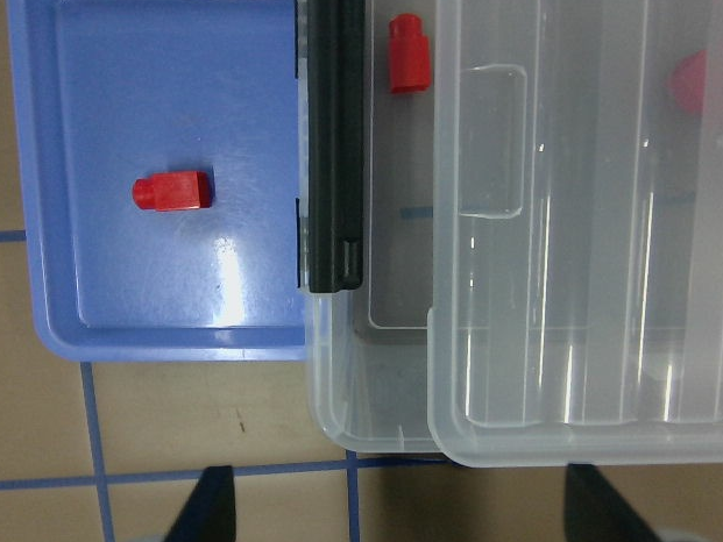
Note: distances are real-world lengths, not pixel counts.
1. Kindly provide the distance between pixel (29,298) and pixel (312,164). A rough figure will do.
332 mm
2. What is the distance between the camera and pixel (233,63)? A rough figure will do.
456 mm
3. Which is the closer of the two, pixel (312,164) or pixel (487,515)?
Pixel (312,164)
